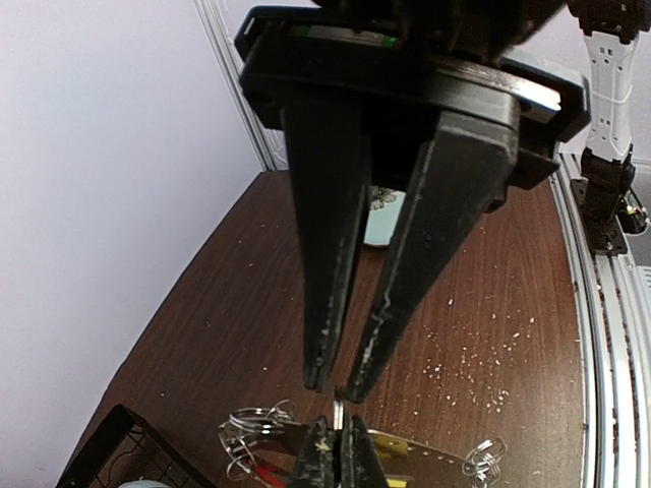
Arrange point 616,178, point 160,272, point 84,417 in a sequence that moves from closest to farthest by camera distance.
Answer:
point 616,178 < point 84,417 < point 160,272

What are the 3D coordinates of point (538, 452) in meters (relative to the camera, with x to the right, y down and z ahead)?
(0.216, 0.212, 0.278)

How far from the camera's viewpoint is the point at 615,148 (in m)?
0.345

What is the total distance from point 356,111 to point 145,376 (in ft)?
1.879

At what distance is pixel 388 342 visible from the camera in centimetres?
8.3

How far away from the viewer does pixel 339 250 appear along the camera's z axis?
0.080 meters

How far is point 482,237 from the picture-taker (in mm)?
522

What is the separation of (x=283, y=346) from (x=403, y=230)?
42.9cm

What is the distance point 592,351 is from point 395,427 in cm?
26.6

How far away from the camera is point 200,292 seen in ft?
1.971

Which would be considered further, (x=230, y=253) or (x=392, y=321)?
(x=230, y=253)

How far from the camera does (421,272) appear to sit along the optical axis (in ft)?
0.250

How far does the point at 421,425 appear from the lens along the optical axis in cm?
34.3

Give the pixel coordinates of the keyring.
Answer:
(484,463)

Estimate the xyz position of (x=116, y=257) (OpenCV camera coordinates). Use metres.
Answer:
(-0.384, 0.007, 0.517)

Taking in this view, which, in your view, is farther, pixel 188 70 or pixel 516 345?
pixel 188 70

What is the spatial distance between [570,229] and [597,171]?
0.385ft

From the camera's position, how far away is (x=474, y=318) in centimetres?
42.3
